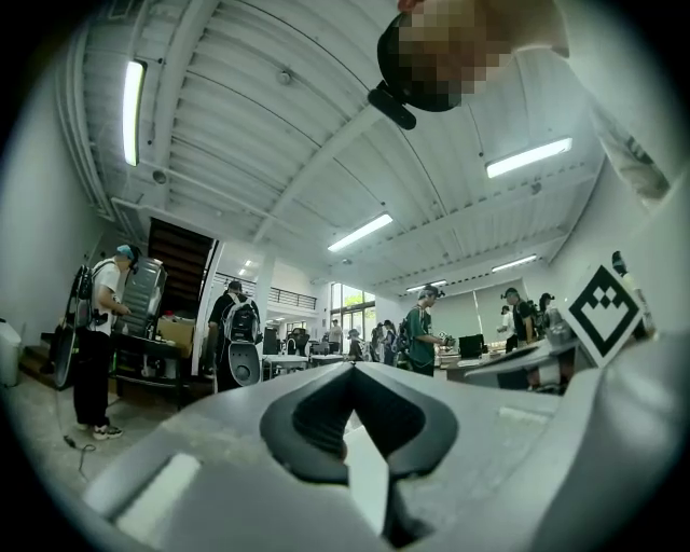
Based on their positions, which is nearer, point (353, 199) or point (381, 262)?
point (353, 199)

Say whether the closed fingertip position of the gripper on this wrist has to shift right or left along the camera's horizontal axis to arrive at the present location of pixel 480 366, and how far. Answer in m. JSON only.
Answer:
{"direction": "right", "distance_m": 1.253}

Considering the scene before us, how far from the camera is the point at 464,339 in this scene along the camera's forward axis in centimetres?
229.9

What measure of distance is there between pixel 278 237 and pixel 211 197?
4.226ft

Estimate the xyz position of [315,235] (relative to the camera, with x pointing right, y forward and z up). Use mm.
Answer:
(-599, 2778, 792)

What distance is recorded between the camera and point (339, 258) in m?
3.544

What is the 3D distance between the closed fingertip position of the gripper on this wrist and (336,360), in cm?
332.7

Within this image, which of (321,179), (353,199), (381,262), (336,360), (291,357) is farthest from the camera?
(381,262)

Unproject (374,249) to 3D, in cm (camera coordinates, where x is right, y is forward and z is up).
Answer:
(48.6, 306.3, 59.1)

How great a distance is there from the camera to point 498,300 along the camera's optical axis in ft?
12.424

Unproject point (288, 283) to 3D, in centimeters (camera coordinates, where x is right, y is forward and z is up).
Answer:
(-198.2, 509.7, -8.9)

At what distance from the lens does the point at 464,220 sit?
6.630 feet

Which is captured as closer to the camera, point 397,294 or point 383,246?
point 383,246

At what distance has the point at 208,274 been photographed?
218.9cm

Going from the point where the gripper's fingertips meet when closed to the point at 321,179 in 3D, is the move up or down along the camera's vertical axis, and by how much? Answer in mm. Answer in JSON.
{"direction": "up", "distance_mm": 1248}

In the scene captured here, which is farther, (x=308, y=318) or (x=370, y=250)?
(x=308, y=318)

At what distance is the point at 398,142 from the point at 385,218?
876mm

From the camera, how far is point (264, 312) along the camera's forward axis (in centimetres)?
252.8

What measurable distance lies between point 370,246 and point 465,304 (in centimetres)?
369.1

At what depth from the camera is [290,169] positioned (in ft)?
5.170

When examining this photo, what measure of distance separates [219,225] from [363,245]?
2557mm

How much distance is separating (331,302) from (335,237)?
9.875 ft

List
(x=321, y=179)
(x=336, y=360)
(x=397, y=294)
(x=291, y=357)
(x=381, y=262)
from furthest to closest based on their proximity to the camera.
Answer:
(x=397, y=294) → (x=381, y=262) → (x=336, y=360) → (x=291, y=357) → (x=321, y=179)

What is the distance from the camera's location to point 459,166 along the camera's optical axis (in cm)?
143.9

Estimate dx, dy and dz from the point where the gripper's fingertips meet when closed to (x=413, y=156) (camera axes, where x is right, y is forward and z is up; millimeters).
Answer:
(672, 1306, 1368)

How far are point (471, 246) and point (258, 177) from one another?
13.037 feet

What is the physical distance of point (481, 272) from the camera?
386.1cm
